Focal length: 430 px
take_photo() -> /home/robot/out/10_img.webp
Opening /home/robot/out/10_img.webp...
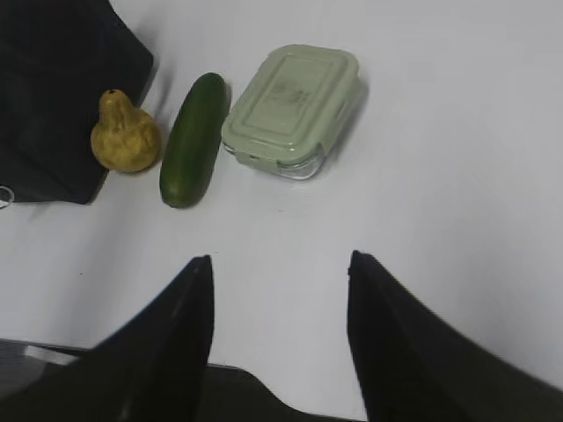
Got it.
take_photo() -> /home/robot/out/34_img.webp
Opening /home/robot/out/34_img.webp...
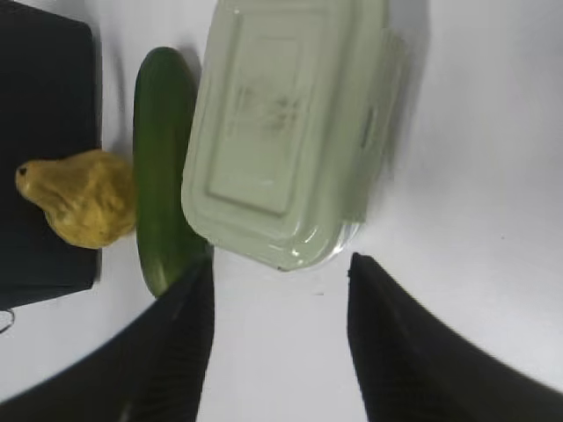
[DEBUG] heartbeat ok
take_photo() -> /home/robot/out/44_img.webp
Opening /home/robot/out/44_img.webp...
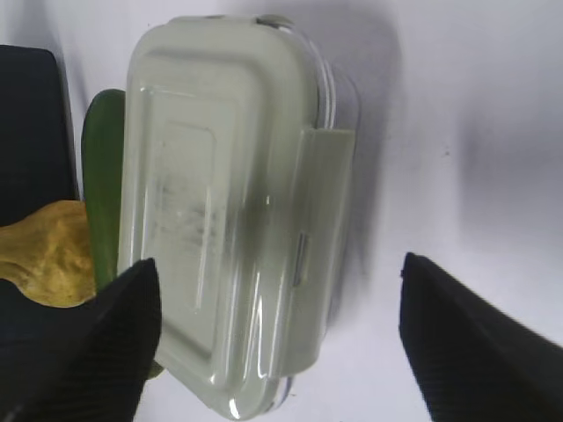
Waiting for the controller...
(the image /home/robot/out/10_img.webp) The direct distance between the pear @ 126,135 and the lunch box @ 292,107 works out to 18 cm.
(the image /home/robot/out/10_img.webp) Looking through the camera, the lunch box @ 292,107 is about 40 cm away.
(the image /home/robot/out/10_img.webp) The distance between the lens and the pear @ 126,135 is 44 cm.
